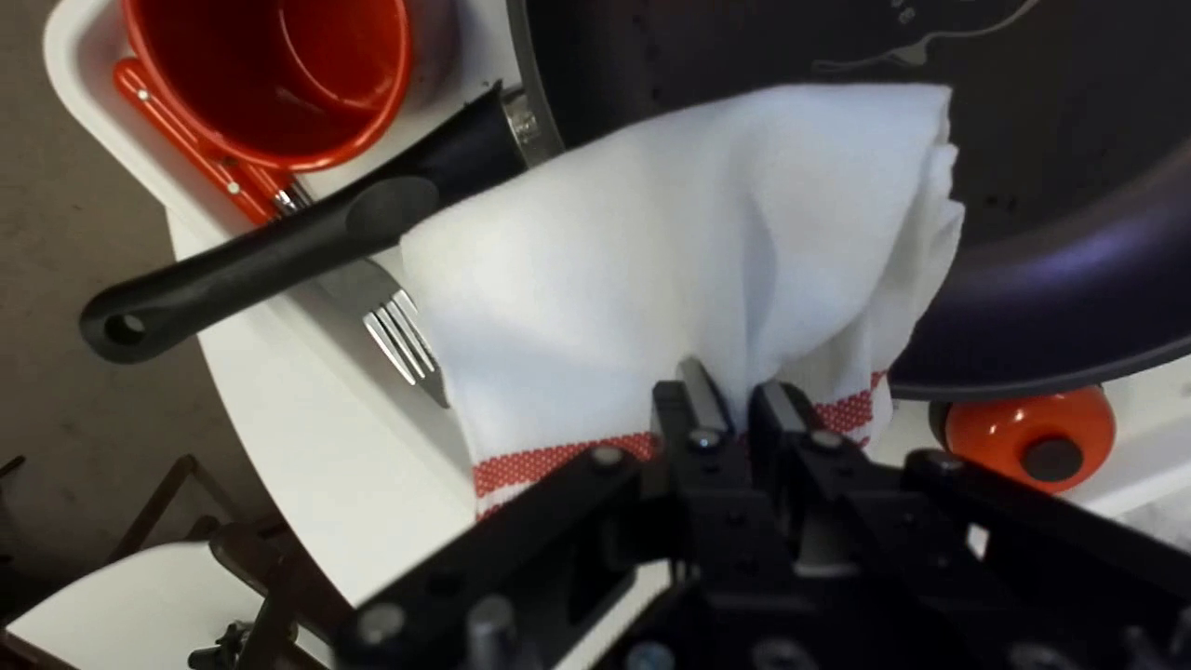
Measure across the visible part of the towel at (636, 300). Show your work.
True span ≈ 13.6 cm
Edge pixels: (428, 340), (959, 240)
Span in pixels = √((959 − 428)² + (340 − 240)²) = 540 px
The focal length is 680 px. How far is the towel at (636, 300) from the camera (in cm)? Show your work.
Distance = focal length × true span / span in pixels = 680 × 13.6 / 540 = 17.1 cm
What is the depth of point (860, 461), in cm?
12.4
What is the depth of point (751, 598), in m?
0.08
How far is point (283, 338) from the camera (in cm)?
34.8
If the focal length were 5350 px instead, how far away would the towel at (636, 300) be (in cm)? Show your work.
Distance = focal length × true span / span in pixels = 5350 × 13.6 / 540 = 134.7 cm
